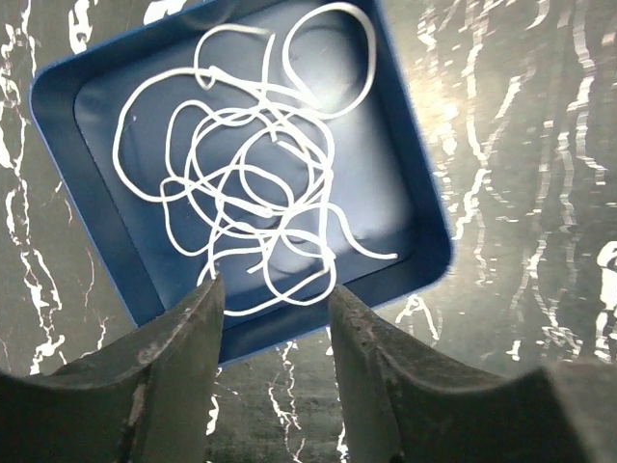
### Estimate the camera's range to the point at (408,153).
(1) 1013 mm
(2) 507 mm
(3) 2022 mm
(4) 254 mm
(4)

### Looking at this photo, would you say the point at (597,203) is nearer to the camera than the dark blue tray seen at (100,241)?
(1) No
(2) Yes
(1)

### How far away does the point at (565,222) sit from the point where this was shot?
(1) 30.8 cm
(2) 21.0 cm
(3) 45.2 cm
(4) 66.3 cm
(1)

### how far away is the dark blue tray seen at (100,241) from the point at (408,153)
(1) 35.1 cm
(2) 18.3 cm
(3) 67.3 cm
(2)

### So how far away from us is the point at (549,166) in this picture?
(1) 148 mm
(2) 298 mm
(2)

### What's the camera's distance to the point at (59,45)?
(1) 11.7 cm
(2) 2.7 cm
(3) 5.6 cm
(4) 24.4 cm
(4)

